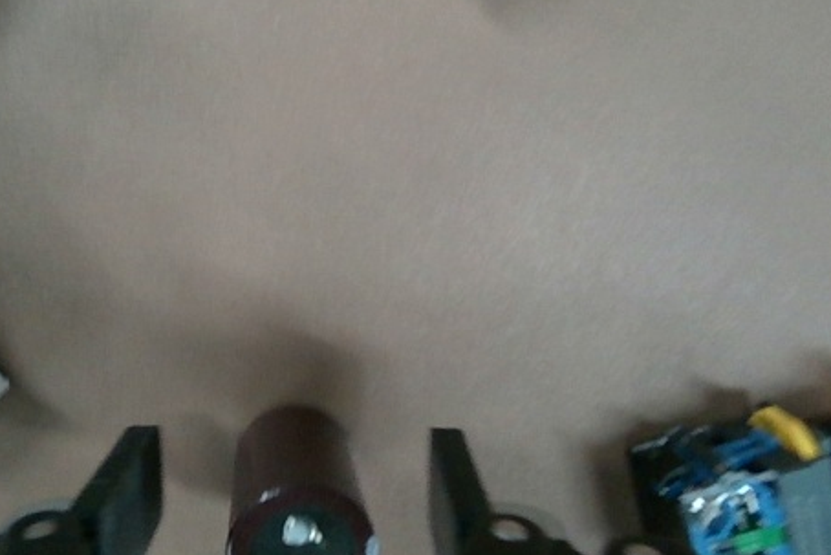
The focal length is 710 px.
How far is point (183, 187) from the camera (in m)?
0.17
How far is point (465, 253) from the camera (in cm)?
18.0
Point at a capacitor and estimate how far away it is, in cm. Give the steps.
Location: (301, 546)
Edge pixels: (231, 516), (366, 516)
Size in pixels = 366 - 231 = 135 px
True size ≈ 2.6 cm
Distance from the camera = focal length * true size / size in pixels = 710 * 2.6 / 135 = 13.7 cm
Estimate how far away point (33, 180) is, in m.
0.17
